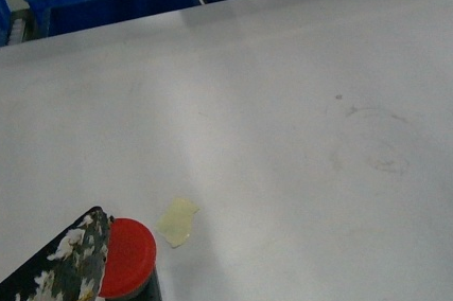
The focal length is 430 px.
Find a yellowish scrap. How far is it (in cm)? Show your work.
Pixel: (178, 222)
Opposite edges: (165, 240), (191, 202)
Span in the image = sqrt((191 - 165)^2 + (240 - 202)^2) = 46 px
Physical span ≈ 3.1 cm
Distance from the camera = focal length * physical span / span in the image = 430 * 3.1 / 46 = 29.0 cm
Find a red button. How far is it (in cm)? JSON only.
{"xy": [127, 258], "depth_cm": 19.8}
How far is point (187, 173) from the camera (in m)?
0.32
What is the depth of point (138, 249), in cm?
20.1
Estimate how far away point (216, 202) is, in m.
0.30
